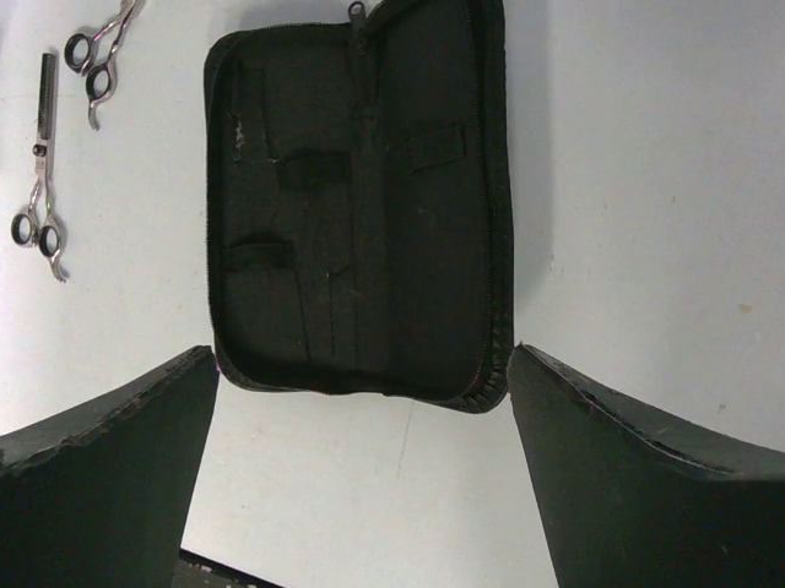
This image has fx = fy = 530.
- Asked which side of the scissors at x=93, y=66 the black pouch is on, which answer would be the truth, left or right?
- Right.
- Suppose the picture is reflected across a vertical line. Would the black pouch then sit to the left or right of the scissors?
- Left.
